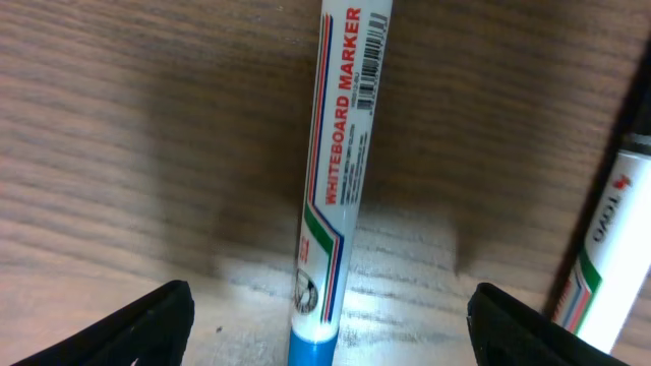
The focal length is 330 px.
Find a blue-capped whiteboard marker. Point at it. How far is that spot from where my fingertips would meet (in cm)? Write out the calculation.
Where the fingertips would meet: pixel (324, 300), depth ≈ 9.5 cm
Blue-capped whiteboard marker: pixel (353, 18), depth ≈ 7.0 cm
Forward = object depth − fingertip depth = 7.0 − 9.5 = -2.5 cm
Right of the fingertips ≈ 0.6 cm
Down from the fingertips ≈ -6.9 cm
Total distance = √(forward² + right² + down²) = √((-2.5)² + 0.6² + (-6.9)²) = 7.4 cm
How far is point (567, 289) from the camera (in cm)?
10.1
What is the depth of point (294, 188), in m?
0.10
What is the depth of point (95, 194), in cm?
9.9
